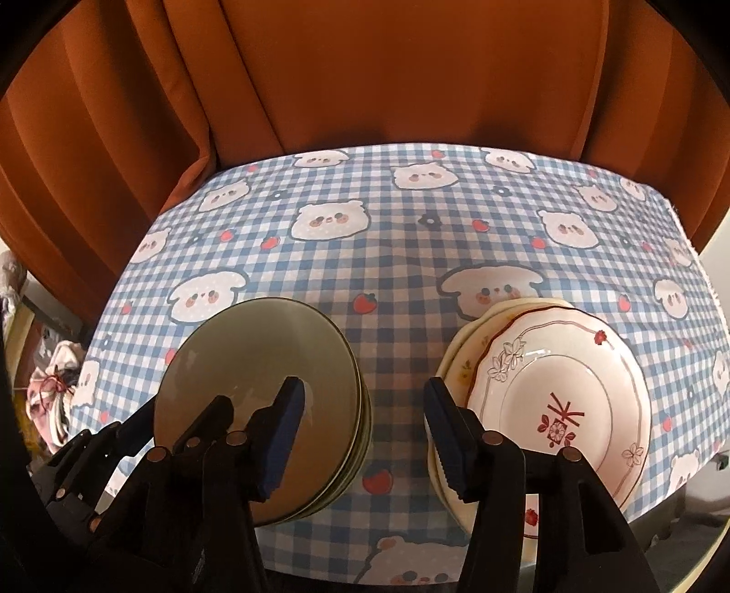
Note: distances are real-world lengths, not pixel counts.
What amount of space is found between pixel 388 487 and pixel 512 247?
11.13 inches

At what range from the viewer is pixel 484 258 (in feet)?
0.941

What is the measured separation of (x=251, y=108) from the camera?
352 mm

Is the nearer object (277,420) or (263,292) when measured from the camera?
(277,420)

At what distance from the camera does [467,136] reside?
415 mm

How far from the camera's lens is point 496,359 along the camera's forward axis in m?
0.175

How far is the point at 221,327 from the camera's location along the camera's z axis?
16.3 centimetres

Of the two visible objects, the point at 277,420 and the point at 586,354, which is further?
the point at 586,354

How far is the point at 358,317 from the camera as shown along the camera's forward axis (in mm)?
262

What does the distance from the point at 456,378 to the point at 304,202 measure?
0.312 metres

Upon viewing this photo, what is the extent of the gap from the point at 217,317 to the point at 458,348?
167 mm

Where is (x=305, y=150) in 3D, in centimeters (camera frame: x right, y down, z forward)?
(-10.8, -30.6, 46.0)

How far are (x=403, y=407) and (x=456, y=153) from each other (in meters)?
0.424

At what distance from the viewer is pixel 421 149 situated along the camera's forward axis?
0.421m

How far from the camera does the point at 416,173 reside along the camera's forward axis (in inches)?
15.17

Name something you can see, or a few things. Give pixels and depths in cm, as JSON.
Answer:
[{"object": "green bowls", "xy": [259, 383], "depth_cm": 16.4}, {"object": "orange curtain", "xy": [410, 77], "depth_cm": 32.4}, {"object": "white plates", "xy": [556, 392], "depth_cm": 17.7}]

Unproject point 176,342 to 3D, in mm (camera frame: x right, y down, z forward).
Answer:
(-211, 34, 267)

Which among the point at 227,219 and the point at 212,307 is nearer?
the point at 212,307
